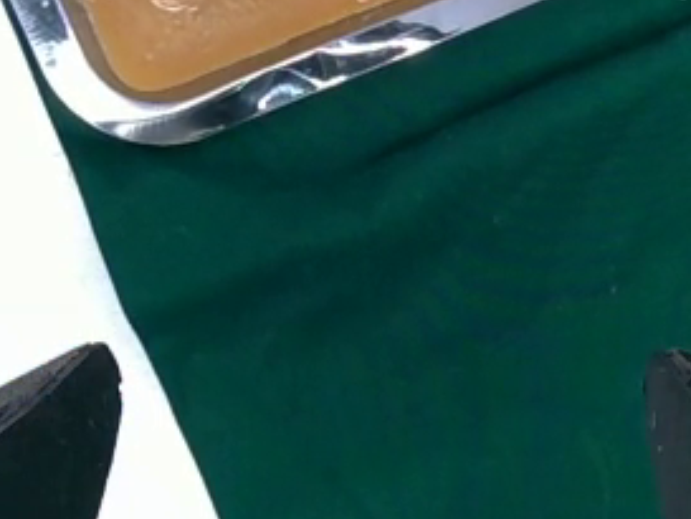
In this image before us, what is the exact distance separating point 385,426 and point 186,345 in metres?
0.075

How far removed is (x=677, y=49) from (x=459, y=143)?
8.4cm

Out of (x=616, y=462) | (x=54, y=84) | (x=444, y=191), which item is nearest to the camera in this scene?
(x=54, y=84)

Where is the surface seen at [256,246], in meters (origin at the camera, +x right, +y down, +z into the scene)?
(-0.028, -0.004, 0.321)

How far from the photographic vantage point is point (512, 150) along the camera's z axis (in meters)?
0.330

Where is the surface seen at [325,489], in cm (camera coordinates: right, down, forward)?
(-0.6, 8.0, 34.7)

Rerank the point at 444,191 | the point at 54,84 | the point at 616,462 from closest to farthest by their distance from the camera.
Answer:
the point at 54,84, the point at 444,191, the point at 616,462

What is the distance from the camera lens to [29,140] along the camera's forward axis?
12.49 inches

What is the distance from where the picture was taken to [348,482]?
348 mm

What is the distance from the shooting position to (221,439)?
1.113 feet

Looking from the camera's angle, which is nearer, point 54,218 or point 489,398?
point 54,218

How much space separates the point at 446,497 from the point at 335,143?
0.435ft

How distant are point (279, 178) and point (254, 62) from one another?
0.123 feet

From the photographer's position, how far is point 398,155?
1.069ft

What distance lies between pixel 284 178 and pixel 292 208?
10 millimetres

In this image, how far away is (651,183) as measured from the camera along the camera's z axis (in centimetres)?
34.6

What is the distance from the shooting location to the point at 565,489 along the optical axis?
0.364m

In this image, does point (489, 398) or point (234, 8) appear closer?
point (234, 8)

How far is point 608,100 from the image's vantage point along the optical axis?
1.091ft

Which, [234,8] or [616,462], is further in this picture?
[616,462]

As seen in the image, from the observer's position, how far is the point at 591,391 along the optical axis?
1.180ft

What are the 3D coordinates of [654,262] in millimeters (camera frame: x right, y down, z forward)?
(112, 1, 355)

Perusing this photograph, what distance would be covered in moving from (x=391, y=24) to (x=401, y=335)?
10.4 cm
